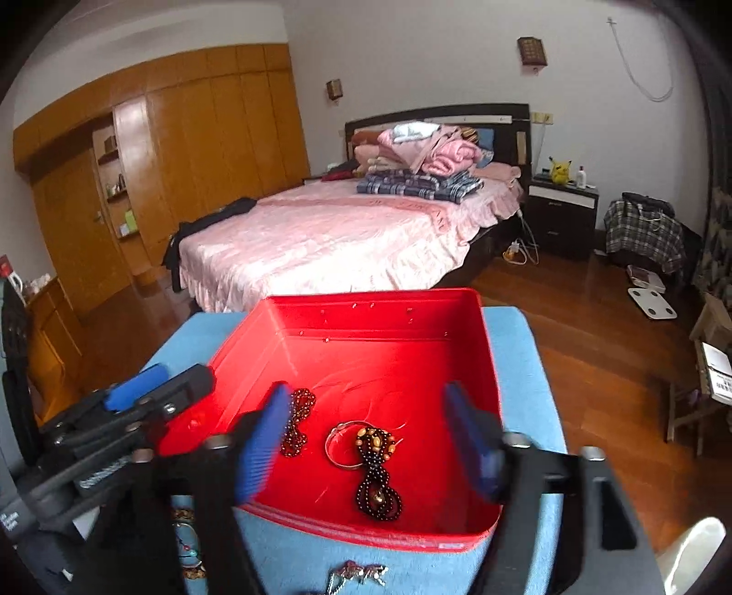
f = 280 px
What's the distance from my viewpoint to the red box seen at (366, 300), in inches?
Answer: 12.0 inches
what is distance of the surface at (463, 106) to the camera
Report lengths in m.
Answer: 1.704 meters
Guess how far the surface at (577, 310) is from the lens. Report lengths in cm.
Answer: 107.0 centimeters
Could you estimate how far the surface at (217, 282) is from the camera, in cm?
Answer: 85.7 centimeters
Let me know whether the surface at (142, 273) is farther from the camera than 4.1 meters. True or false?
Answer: False
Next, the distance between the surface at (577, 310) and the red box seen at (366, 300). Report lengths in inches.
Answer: 49.7 inches
